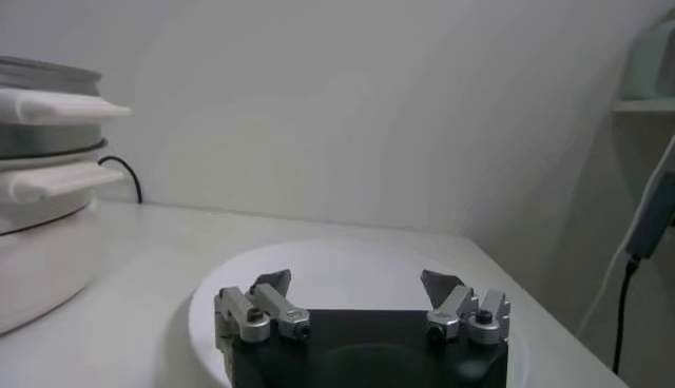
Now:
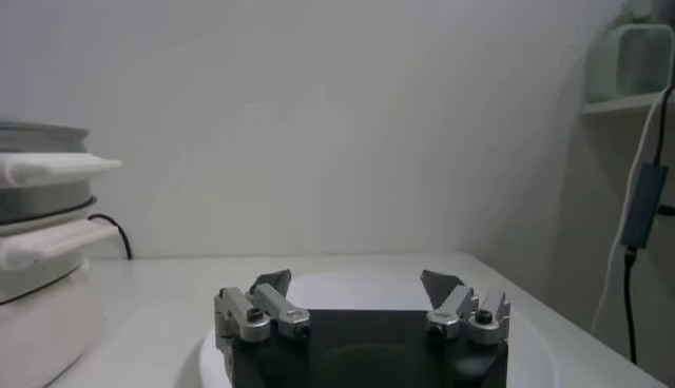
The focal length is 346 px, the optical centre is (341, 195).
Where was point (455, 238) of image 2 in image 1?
[458, 223]
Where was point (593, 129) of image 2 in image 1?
[620, 128]
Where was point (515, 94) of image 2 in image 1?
[544, 82]
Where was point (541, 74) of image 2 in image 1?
[576, 64]
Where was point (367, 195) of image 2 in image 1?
[376, 169]
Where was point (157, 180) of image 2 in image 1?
[170, 130]
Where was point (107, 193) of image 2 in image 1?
[119, 136]
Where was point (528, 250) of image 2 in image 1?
[531, 244]
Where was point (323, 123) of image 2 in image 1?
[340, 91]
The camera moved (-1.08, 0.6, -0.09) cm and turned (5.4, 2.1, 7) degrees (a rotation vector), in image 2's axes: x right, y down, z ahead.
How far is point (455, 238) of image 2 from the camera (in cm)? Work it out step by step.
In image 1: (458, 223)
Lens distortion: small
Corrected for the turn = (458, 223) rotated by (-5.4, -2.1, -7) degrees = (450, 242)
Shift in x = 450 - 455 = -5 px, too small to triangulate
Estimated depth ≈ 67.4 cm
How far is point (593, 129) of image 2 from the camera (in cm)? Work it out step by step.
In image 1: (620, 128)
Lens distortion: small
Corrected for the turn = (620, 128) rotated by (-5.4, -2.1, -7) degrees = (587, 132)
Shift in x = 587 - 593 = -6 px, too small to triangulate
Estimated depth ≈ 66.7 cm
